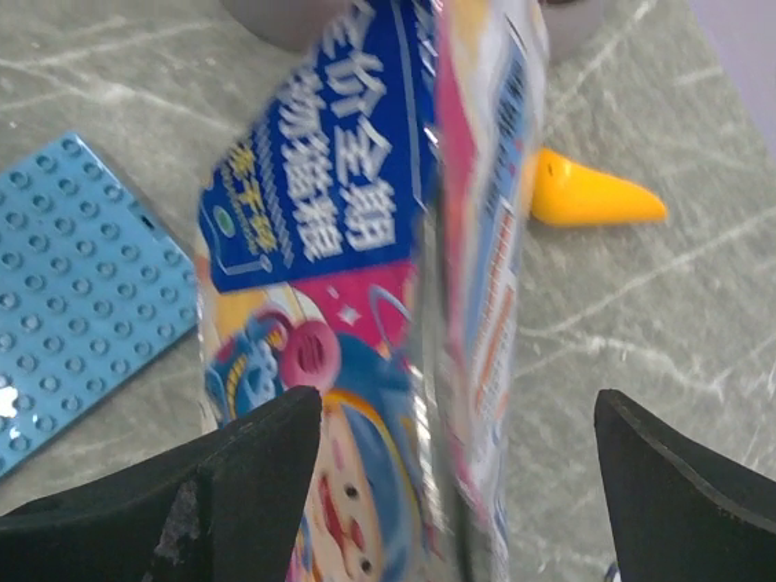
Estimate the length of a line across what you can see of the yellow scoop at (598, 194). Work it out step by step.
Actual size ≈ 4.1 cm
Edges: (586, 226), (607, 174)
Size in pixels = √((607 − 586)² + (226 − 174)²) = 56 px
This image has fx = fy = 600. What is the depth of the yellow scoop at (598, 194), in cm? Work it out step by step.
Depth = focal length × actual size ÷ size in pixels = 600 × 4.1 ÷ 56 = 43.9 cm
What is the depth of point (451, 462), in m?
0.174
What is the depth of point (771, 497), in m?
0.081
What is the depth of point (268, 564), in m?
0.115
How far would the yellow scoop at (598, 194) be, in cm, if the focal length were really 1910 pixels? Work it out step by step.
Depth = focal length × actual size ÷ size in pixels = 1910 × 4.1 ÷ 56 = 139.8 cm
